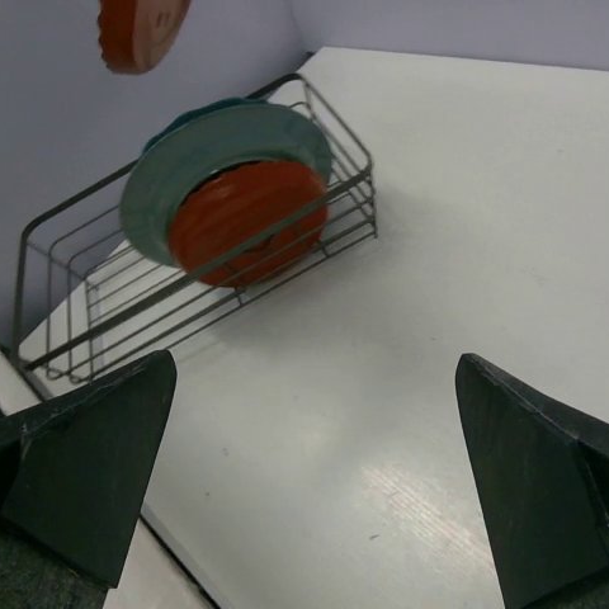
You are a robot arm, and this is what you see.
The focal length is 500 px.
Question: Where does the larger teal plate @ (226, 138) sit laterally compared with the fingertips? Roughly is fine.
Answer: left by 3 in

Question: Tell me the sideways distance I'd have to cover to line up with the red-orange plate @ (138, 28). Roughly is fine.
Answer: left by 5 in

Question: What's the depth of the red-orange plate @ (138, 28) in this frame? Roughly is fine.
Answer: 14 in

